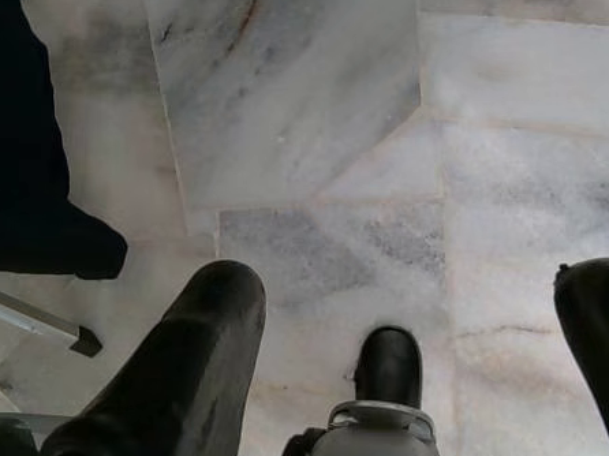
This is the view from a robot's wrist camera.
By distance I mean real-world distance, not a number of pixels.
(1) Judging from the image, how far is point (167, 210) from point (183, 111)?
Solution: The straight-line distance between point (167, 210) and point (183, 111) is 12.7 cm.
(2) At what distance from the camera does point (183, 111) appear?
Solution: Point (183, 111) sits 69.8 cm from the camera.
(3) Measure how far point (111, 397) and point (358, 224) are from each other.
Solution: Measured point to point, point (111, 397) and point (358, 224) are 58.1 cm apart.
(4) Now determine: point (167, 210) or point (111, 397), which is farther from the camera?
Solution: Given point (167, 210) and point (111, 397), the farther one from the lens is point (167, 210).
(5) How far does point (520, 49) sit from point (583, 245)?
Solution: Point (583, 245) and point (520, 49) sit about 23.0 cm from each other.
(6) If I'm looking through this camera, how far away is point (583, 245)?
Solution: The camera's distance to point (583, 245) comes out to 58.7 cm.
(7) does the camera sit more than 100 cm from point (358, 224)
Solution: no
